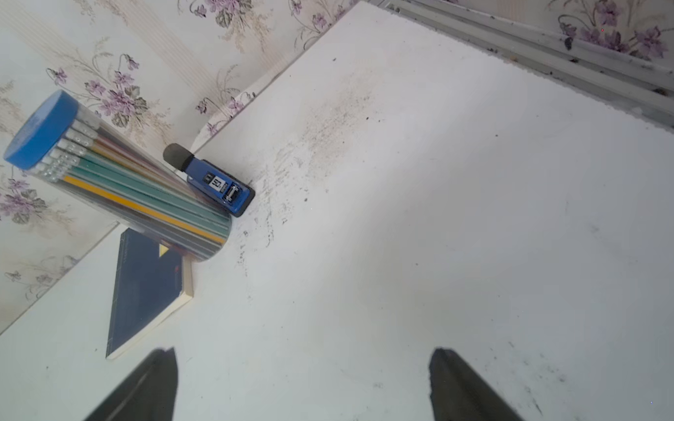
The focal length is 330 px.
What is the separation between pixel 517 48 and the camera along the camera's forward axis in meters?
0.347

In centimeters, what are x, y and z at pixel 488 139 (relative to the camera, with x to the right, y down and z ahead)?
(12.4, -5.7, 28.9)

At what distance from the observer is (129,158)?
27.9cm

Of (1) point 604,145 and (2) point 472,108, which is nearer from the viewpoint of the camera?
(1) point 604,145

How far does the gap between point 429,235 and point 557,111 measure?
0.133 m

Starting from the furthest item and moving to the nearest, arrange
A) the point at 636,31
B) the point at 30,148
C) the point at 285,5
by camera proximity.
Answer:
the point at 285,5, the point at 636,31, the point at 30,148

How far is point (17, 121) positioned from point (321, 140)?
17.54 inches

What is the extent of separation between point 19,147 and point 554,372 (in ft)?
1.256

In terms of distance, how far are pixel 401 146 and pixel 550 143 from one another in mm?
115

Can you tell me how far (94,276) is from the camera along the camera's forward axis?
0.488 metres

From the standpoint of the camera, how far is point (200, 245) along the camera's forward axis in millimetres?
356

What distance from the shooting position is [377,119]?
361 millimetres

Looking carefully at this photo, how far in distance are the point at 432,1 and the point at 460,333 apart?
1.401 feet

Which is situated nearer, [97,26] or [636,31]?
[636,31]

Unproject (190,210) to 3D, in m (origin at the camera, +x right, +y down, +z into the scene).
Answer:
(-0.158, 0.000, 0.338)

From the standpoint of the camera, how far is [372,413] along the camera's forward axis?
0.233 m

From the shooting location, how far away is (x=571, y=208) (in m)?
0.239

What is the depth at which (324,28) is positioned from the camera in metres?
0.533

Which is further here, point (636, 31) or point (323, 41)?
point (323, 41)

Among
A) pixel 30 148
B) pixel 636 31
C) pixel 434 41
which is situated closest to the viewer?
pixel 30 148

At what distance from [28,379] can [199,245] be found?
35.3cm

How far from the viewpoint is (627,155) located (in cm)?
23.9

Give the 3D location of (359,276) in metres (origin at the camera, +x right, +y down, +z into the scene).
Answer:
(0.017, 0.049, 0.282)
